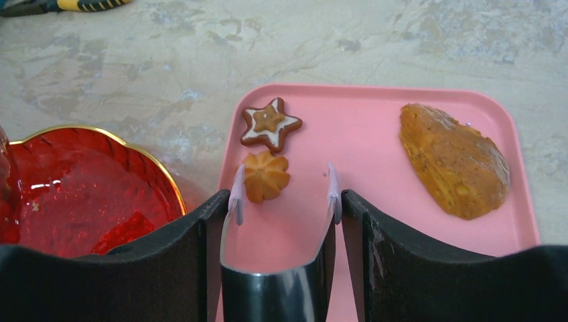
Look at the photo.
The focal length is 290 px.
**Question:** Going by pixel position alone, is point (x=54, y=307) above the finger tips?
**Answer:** no

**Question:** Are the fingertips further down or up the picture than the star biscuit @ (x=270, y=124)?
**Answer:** down

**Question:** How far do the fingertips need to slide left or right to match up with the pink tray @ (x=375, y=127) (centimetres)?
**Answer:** right: 7.2 centimetres

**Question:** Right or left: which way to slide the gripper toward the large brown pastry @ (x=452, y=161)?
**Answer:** right

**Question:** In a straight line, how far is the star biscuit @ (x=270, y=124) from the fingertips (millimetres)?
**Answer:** 100 millimetres

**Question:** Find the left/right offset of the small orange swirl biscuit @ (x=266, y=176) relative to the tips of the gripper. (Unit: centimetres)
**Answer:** left: 1.6 centimetres

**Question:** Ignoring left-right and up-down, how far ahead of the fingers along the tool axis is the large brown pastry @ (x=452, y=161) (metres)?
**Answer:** 0.044 metres

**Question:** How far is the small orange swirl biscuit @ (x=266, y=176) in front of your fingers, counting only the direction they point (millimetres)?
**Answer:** 51 millimetres

